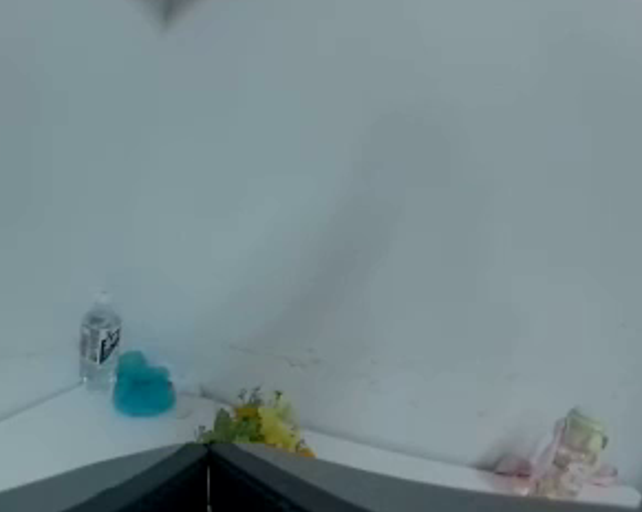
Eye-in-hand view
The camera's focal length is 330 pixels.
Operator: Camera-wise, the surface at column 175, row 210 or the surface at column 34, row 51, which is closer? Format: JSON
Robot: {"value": "surface at column 34, row 51"}
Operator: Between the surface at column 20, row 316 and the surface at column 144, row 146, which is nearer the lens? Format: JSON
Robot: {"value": "surface at column 20, row 316"}
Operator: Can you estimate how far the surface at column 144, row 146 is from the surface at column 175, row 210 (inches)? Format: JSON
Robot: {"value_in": 6.5}
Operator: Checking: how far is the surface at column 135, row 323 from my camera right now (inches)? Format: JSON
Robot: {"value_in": 25.0}
